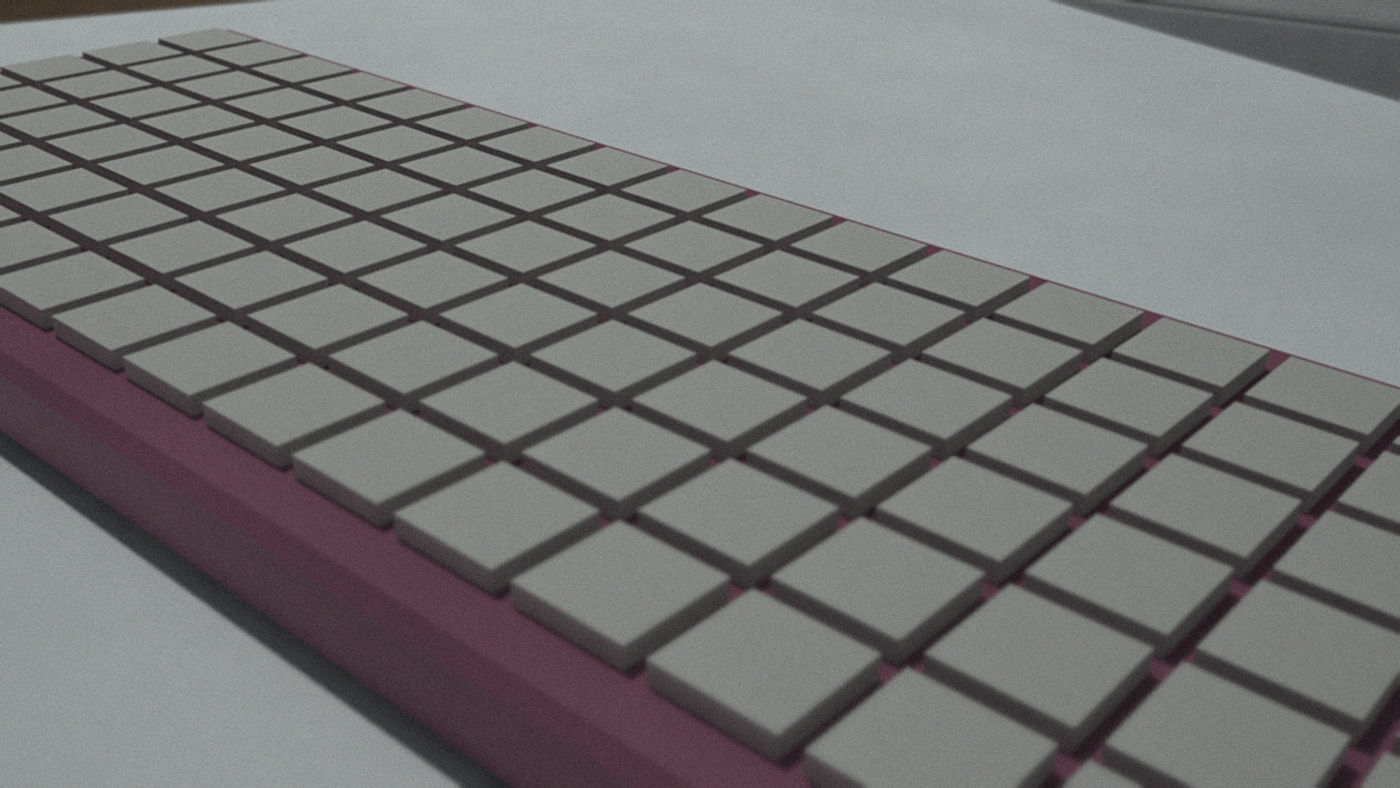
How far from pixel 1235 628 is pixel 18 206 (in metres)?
0.20

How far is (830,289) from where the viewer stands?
0.22 m

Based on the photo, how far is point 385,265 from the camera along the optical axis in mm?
227

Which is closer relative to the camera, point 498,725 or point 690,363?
point 498,725

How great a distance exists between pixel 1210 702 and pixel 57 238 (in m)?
0.18

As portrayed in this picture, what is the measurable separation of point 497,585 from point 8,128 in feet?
0.61

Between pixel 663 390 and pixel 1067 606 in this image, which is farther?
pixel 663 390

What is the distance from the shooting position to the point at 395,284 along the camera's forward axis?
8.56 inches

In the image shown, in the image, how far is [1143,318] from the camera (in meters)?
0.22

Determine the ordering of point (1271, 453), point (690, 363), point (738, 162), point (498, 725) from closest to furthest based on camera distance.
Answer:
point (498, 725)
point (1271, 453)
point (690, 363)
point (738, 162)

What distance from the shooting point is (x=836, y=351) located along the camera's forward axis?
0.20 meters

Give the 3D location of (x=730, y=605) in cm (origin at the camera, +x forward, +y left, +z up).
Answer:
(14.7, -0.3, -2.1)

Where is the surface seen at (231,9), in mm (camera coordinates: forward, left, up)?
(448, 144, 118)

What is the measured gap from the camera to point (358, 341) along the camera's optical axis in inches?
7.97

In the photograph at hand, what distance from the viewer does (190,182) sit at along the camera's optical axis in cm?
25.6

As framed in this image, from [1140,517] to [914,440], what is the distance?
3.0cm

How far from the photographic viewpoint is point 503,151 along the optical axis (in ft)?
0.90

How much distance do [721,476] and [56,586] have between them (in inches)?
3.21

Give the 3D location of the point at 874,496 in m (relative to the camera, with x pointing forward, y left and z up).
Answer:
(0.170, -0.020, -0.012)

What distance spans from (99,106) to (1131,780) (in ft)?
0.82

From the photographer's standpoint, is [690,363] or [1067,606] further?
[690,363]

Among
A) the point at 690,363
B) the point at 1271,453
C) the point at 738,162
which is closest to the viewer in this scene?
the point at 1271,453

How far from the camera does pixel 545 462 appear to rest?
171 mm
